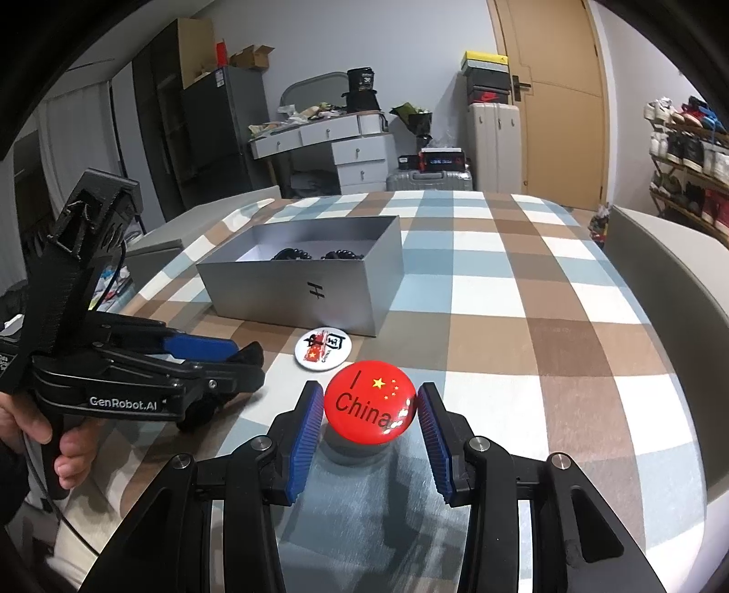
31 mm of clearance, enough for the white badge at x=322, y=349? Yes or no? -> no
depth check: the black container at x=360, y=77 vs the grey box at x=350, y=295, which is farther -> black container
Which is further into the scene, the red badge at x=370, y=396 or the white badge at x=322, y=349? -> white badge
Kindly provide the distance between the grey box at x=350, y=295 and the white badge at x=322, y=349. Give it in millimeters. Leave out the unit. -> 44
